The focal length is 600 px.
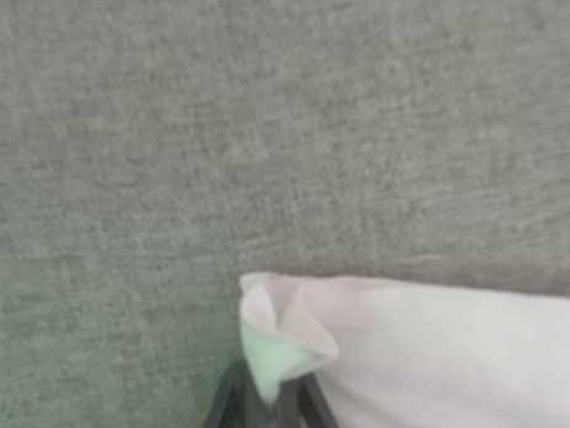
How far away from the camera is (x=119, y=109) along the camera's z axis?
3.99 inches

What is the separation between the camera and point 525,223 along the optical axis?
11.0 cm

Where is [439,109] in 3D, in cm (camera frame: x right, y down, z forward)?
(2.7, -1.8, 11.0)

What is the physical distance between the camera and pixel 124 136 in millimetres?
101

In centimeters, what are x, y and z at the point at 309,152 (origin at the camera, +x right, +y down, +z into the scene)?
(0.4, -1.1, 10.6)

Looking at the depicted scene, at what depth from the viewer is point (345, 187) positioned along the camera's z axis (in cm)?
10.7

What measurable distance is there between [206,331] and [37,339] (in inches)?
1.08

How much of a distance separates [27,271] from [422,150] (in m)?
0.070

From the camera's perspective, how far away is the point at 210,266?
0.102m

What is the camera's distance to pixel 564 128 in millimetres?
113

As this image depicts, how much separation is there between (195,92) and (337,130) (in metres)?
0.025

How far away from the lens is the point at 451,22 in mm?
111

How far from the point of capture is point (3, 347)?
0.095 m

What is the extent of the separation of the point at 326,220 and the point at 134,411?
0.151 feet

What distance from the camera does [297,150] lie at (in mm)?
106

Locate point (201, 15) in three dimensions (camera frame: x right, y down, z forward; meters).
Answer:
(-0.014, -0.033, 0.104)

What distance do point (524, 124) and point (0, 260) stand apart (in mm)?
94
